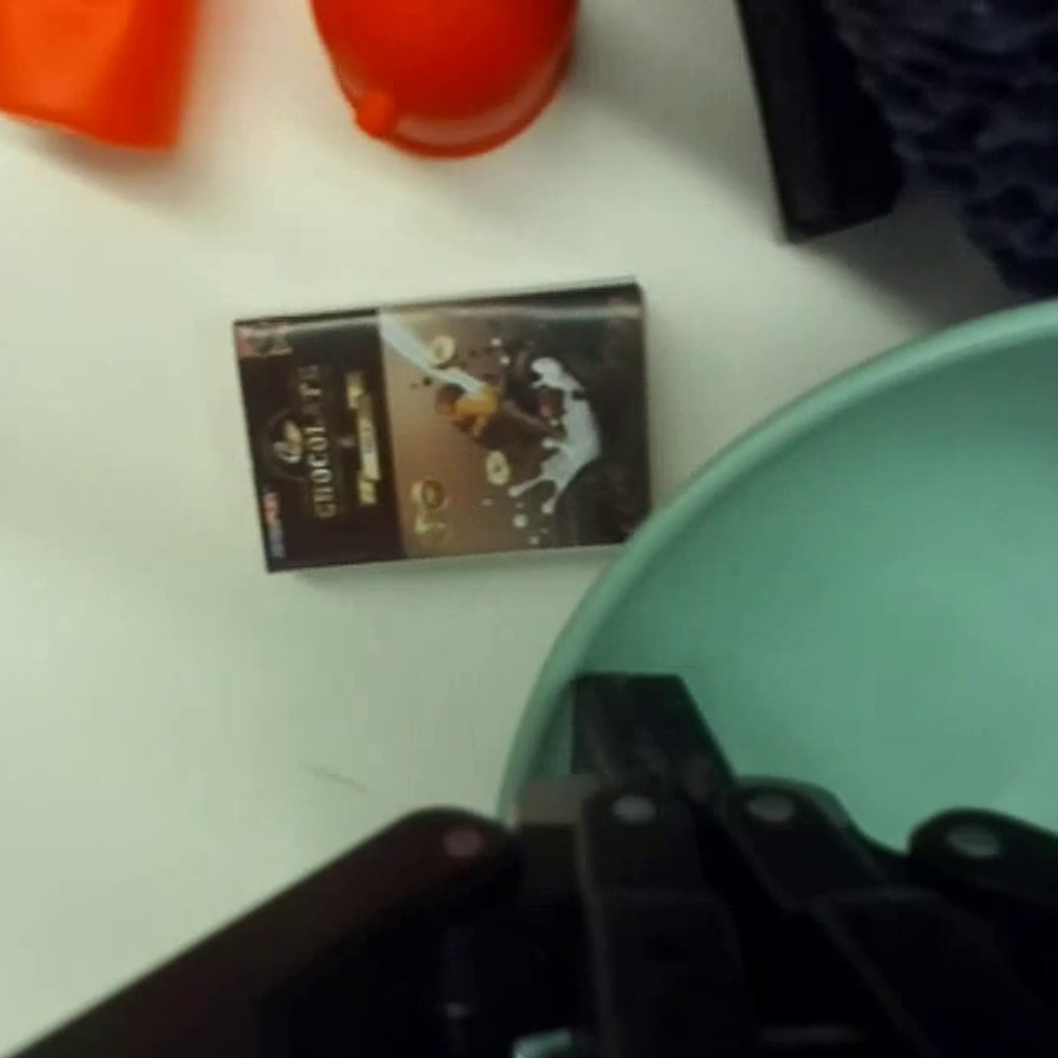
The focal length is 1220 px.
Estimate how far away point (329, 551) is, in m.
0.23
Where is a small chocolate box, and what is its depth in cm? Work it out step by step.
Pixel: (444, 428)
Edges: (247, 450), (646, 411)
Apparent size = sqrt((646 - 247)^2 + (450 - 411)^2) = 401 px
Physical size ≈ 7.4 cm
Depth = focal length * physical size / apparent size = 1220 * 7.4 / 401 = 22.5 cm
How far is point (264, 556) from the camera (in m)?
0.24
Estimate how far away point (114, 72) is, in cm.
19.9
